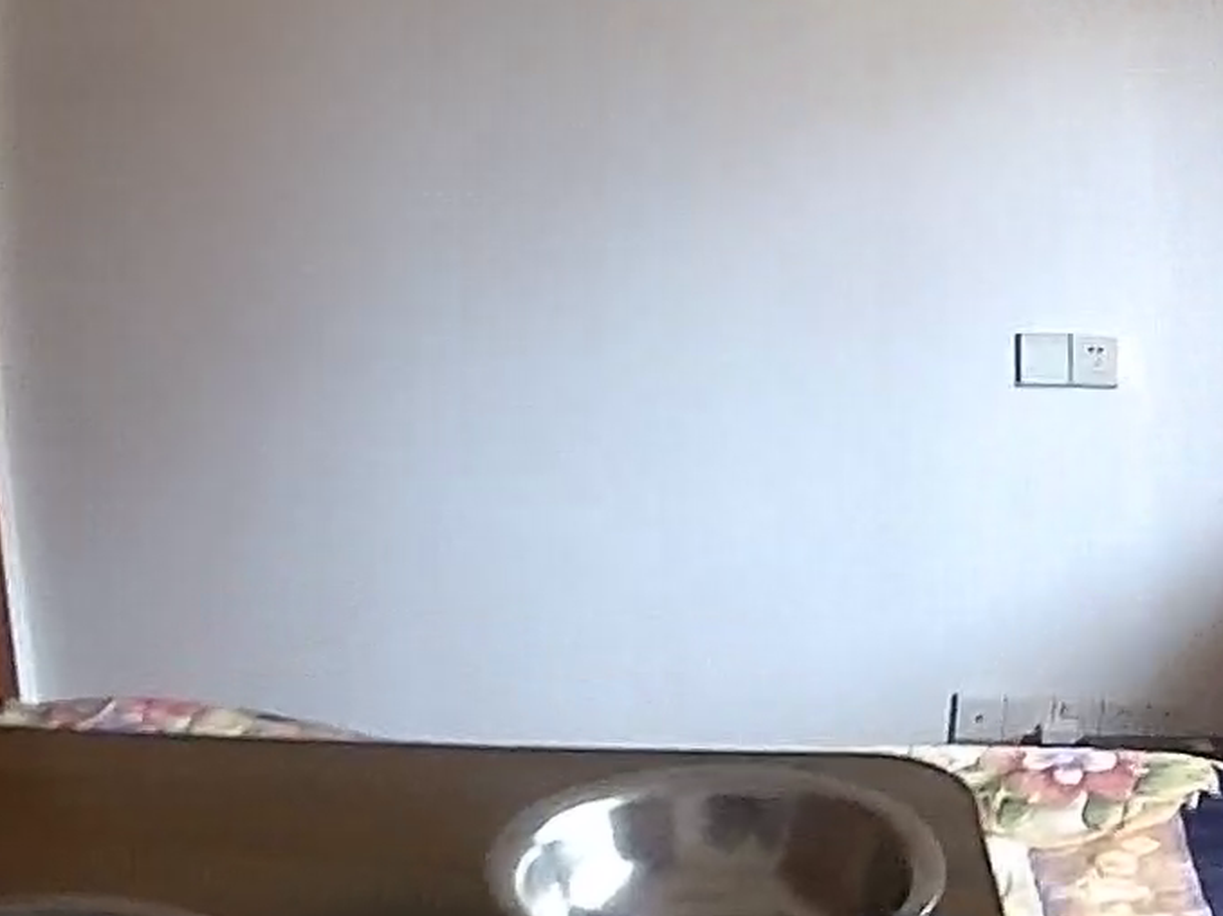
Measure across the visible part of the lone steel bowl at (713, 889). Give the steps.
Physical size ≈ 12.2 cm
Edge pixels: (491, 884), (942, 884)
Size in the image = 942 − 491 = 451 px
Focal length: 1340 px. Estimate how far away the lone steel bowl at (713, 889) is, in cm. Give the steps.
Distance from the camera = focal length × physical size ÷ size in the image = 1340 × 12.2 ÷ 451 = 36.2 cm
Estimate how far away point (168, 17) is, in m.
2.168
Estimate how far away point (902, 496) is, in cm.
203.2
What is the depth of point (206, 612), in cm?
242.5
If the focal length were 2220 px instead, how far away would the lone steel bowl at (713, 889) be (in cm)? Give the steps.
Distance from the camera = focal length × physical size ÷ size in the image = 2220 × 12.2 ÷ 451 = 60.1 cm
